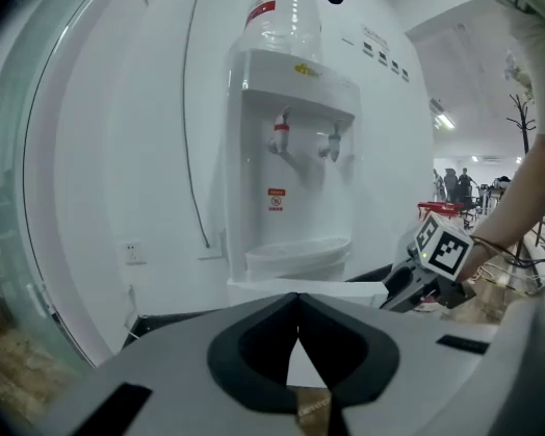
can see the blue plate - NO.
the spot at pixel x=227, y=134 range from camera - 0.237 m.
proximity winner the spot at pixel x=156, y=181 vs the spot at pixel x=334, y=202 - The spot at pixel x=334, y=202.
dispenser in frame - YES.
